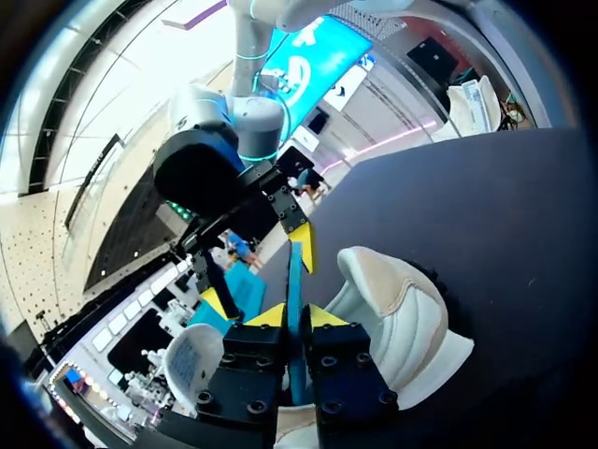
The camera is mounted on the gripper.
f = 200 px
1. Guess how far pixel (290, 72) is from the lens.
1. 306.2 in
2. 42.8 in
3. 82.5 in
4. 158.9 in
2. 42.8 in
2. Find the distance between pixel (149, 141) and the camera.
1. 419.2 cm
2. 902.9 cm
1. 419.2 cm
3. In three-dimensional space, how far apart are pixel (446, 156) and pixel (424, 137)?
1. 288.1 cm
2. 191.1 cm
1. 288.1 cm
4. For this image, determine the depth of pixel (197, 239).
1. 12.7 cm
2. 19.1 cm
2. 19.1 cm
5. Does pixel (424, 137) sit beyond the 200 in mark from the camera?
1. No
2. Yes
1. No
